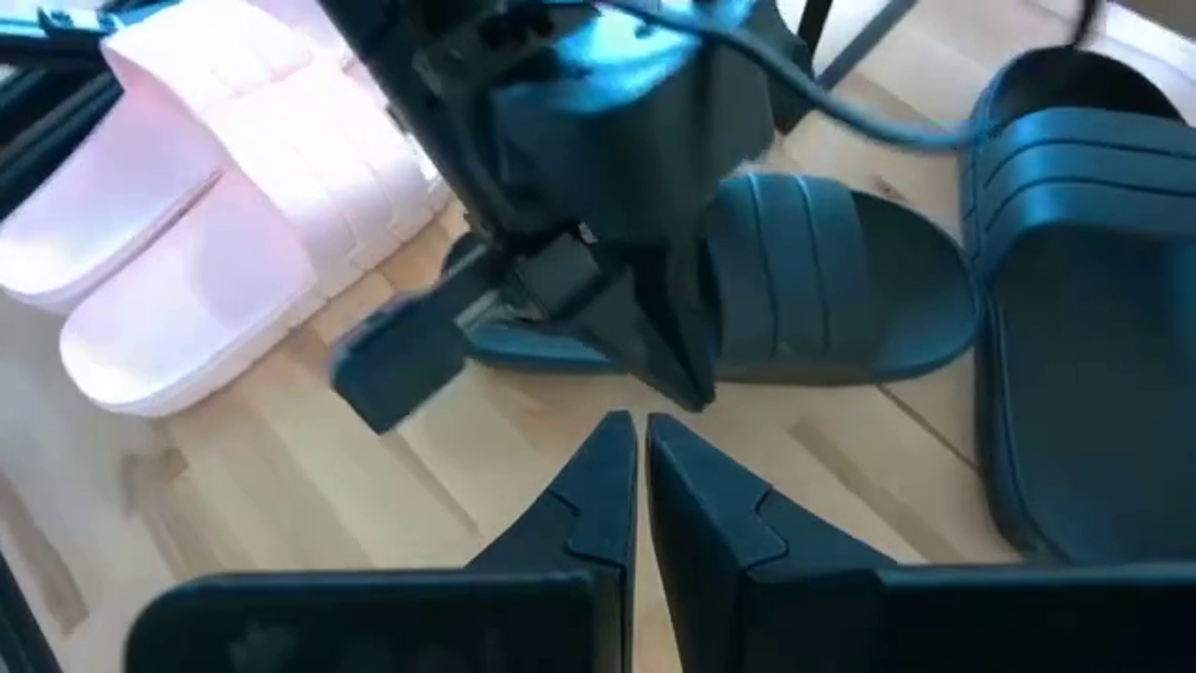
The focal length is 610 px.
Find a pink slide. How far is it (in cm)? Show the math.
Location: (234, 109)
Endpoints: (48, 306), (342, 72)
Size in pixels = sqrt((342 - 48)**2 + (306 - 72)**2) = 376 px
Actual size ~ 19.5 cm
Depth = focal length * actual size / size in pixels = 610 * 19.5 / 376 = 31.6 cm
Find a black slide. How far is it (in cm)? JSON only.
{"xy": [1077, 186], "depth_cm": 23.8}
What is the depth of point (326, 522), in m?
0.29
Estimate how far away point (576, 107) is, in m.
0.13
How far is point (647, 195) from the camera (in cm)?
14.0
